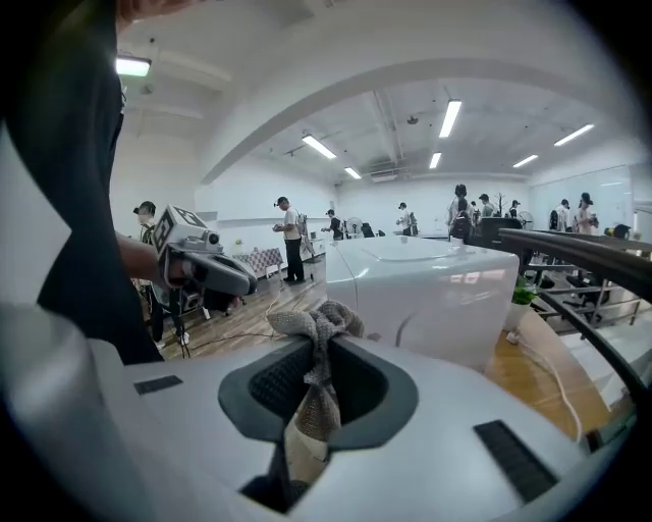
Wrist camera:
Where in the image can you see any cloth? If something is missing from the image, reply not visible. Answer: (318, 320)
What's the depth of point (418, 174) in this frame? Give it in m. Number only. Answer: 4.51
I want to know how far point (291, 129) is from the camera. Give it in m. Number only. Answer: 2.76
